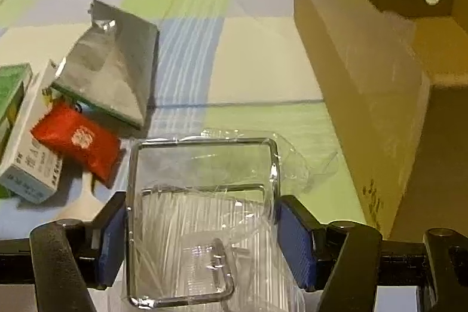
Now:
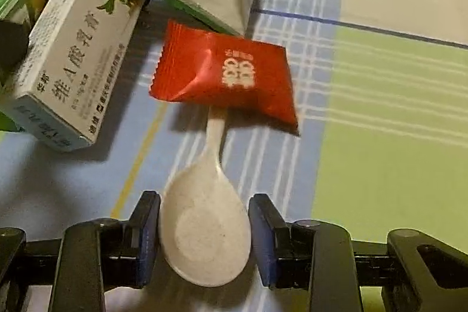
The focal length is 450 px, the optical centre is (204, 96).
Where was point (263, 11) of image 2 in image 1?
[157, 105]
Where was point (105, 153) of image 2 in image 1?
[64, 201]
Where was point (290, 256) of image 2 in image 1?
on the gripper
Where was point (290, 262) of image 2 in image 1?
on the gripper
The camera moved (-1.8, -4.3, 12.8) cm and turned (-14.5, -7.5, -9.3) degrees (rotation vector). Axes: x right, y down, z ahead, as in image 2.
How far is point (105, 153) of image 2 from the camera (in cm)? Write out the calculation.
Match in image 1: (64, 201)
Lens distortion: too large to triangulate
Depth ≈ 19.6 cm
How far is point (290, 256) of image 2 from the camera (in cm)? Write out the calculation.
Match in image 1: it moves with the camera, so can't triangulate
Depth ≈ 9.6 cm
